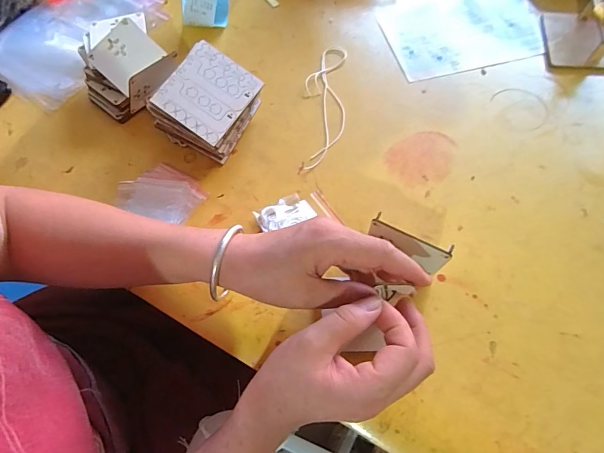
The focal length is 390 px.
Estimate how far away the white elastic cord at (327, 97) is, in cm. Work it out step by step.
Opposite edges: (325, 50), (320, 163)
Actual size: about 14.5 cm
Apparent size = sqrt((325 - 320)^2 + (163 - 50)^2) = 113 px
Distance = focal length * actual size / apparent size = 390 * 14.5 / 113 = 50.0 cm
